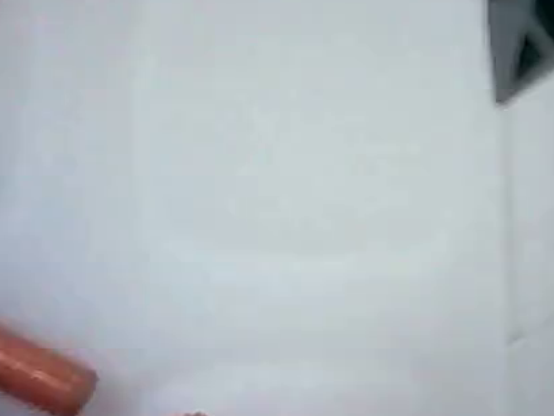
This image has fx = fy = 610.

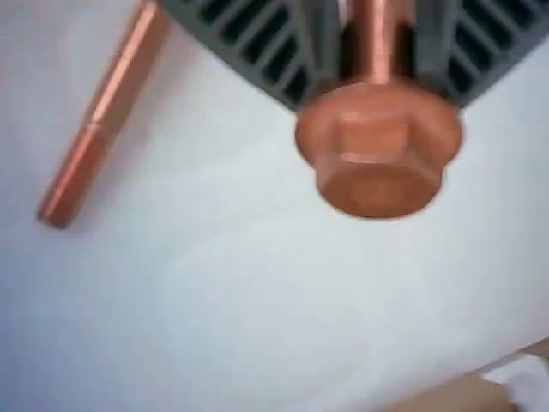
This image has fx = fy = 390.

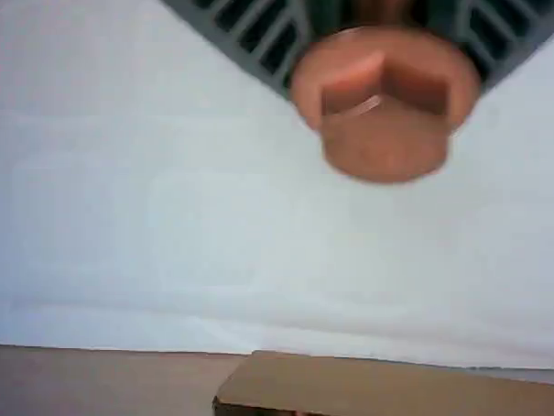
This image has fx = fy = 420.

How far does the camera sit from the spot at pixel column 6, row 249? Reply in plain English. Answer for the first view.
The spot at pixel column 6, row 249 has a depth from the camera of 21.1 centimeters.

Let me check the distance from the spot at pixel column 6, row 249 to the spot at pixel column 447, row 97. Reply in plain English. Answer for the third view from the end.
The distance separating the spot at pixel column 6, row 249 and the spot at pixel column 447, row 97 is roughly 15.9 centimeters.

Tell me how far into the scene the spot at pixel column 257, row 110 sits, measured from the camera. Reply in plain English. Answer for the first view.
The spot at pixel column 257, row 110 sits 20.7 centimeters from the camera.

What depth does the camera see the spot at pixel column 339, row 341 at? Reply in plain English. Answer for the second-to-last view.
From the lens, the spot at pixel column 339, row 341 is about 23.8 centimeters away.

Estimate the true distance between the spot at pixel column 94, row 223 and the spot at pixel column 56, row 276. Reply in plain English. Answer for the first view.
The actual distance between the spot at pixel column 94, row 223 and the spot at pixel column 56, row 276 is close to 2.3 centimeters.

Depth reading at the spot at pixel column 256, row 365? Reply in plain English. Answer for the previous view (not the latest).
In camera coordinates, the spot at pixel column 256, row 365 has a depth of 24.4 centimeters.

